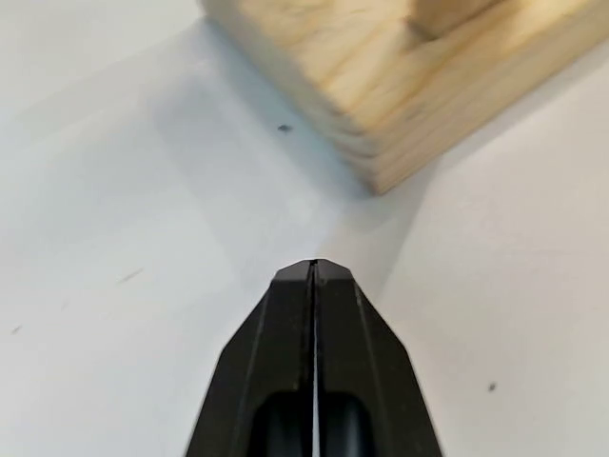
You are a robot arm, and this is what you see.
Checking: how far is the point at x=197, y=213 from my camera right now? 12.1 centimeters.
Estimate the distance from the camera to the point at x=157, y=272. 11.7 centimeters.
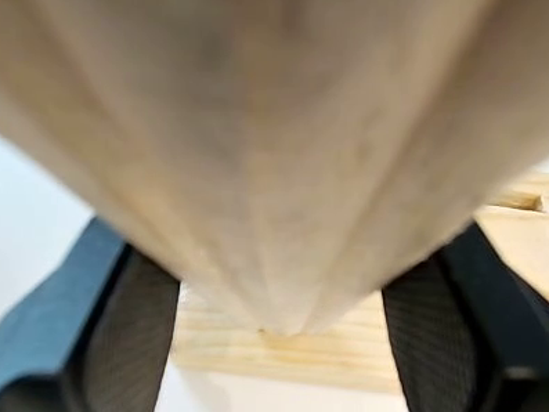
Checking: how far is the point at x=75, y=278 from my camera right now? 6.4 centimeters.
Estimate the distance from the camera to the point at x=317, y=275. 7.3 centimeters.
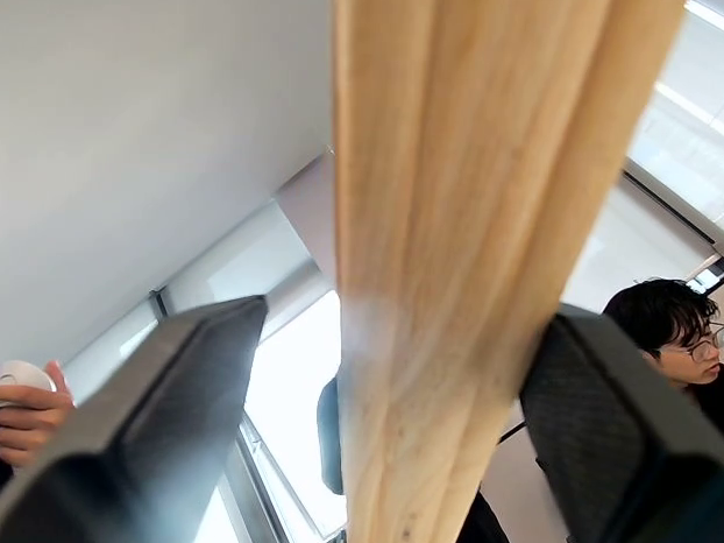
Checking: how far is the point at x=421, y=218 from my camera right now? 5.7 centimeters.
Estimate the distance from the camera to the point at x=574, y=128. 4.9 centimeters.
